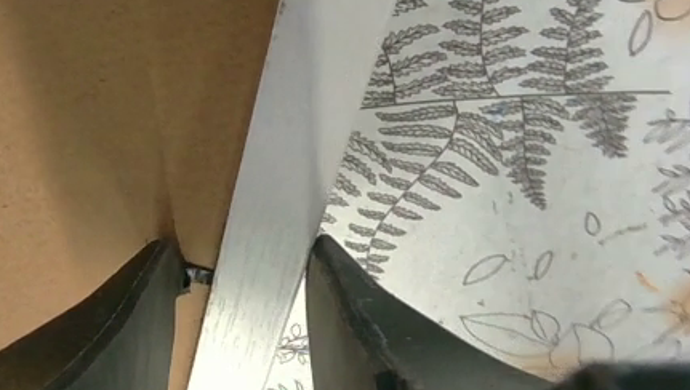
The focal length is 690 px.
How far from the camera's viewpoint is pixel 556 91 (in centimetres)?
14.4

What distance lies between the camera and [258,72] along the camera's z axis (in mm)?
124

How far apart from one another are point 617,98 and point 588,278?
49mm

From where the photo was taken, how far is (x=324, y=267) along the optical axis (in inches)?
4.93

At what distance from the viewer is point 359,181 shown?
0.511ft

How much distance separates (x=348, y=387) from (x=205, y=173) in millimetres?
63

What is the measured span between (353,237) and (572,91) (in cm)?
5.7

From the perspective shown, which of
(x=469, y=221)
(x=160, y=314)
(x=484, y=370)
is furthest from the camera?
(x=469, y=221)

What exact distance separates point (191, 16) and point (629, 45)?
8.3 centimetres

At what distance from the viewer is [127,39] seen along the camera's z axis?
4.67 inches

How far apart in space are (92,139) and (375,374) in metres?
0.080

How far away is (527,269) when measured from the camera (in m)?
0.172

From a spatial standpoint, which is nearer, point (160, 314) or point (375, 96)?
point (160, 314)

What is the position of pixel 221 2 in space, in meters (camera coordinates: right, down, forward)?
(-0.021, -0.033, 0.116)

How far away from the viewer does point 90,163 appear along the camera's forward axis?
5.24 inches

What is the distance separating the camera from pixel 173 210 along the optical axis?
141mm

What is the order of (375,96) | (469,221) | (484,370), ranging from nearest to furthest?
(484,370)
(375,96)
(469,221)

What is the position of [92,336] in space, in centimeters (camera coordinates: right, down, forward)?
(-3.3, 1.8, 8.6)

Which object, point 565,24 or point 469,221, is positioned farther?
point 469,221

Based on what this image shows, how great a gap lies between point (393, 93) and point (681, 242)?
0.077m

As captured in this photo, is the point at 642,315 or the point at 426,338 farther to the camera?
the point at 642,315

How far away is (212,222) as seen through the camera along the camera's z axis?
5.66 inches

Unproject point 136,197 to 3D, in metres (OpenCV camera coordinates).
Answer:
(-0.043, 0.001, 0.139)
